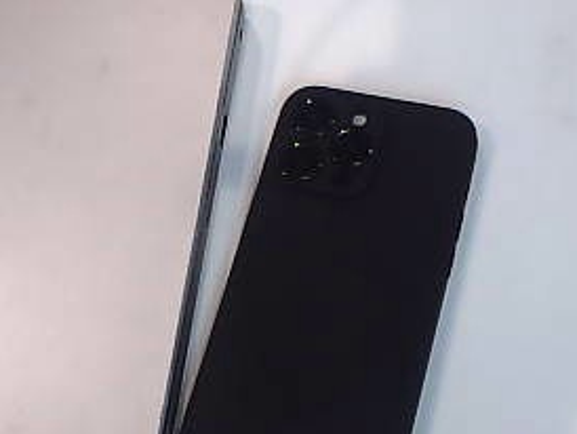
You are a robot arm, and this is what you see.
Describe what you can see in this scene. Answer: A black phone lies face down on a pale surface, with its camera lenses visible near the top. To its left is a flat, light pinkish-grey object with a dark edge, which may be a laptop. The rest of the surface in view is mostly bare.
Depth estimate for the phone located at column 331, row 302, please. Tell me briefly. Answer: Approximately 34.8 cm.
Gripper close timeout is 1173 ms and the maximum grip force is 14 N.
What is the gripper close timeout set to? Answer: The gripper close timeout is set to 1173 ms.
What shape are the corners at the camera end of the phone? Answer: The corners are rounded.
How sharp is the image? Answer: Slightly soft and grainy
Estimate how far the point at column 60, row 150 lies from the phone located at column 331, row 302 in the physical scene. Tell me briefly. Answer: Best guess: 12.9 cm.
